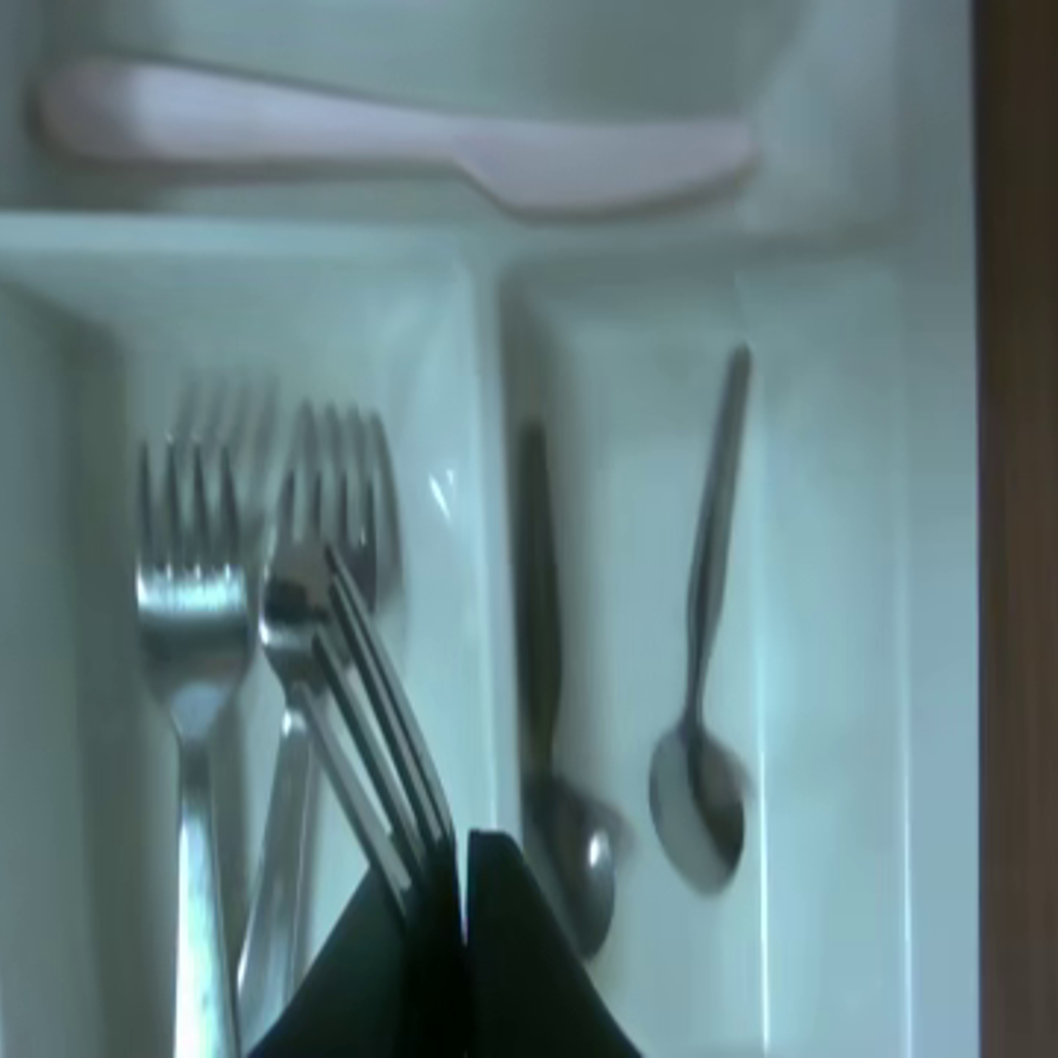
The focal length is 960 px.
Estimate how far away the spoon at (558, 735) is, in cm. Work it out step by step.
Actual size ≈ 12.5 cm
Endpoints: (520, 464), (590, 955)
Size in the image = √((590 − 520)² + (955 − 464)²) = 496 px
Depth = focal length × actual size ÷ size in the image = 960 × 12.5 ÷ 496 = 24.2 cm
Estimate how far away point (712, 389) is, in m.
0.259
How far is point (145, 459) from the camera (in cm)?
22.4
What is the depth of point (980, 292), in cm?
28.8
